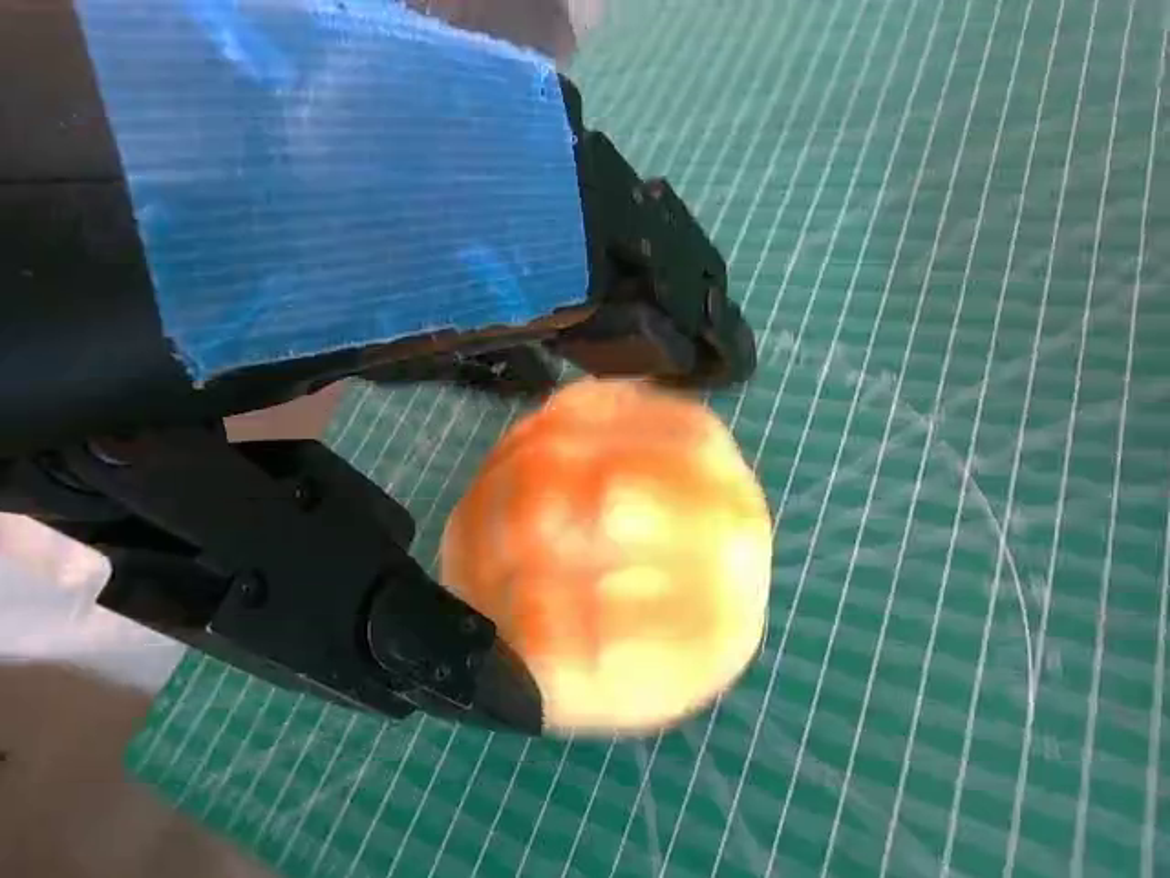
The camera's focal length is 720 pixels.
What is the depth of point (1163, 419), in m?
0.157
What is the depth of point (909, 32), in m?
0.256
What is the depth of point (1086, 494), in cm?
15.4
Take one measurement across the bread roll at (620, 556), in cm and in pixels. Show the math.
True size ≈ 7.4 cm
Endpoints: (523, 417), (719, 697)
Size in pixels = √((719 − 523)² + (697 − 417)²) = 342 px
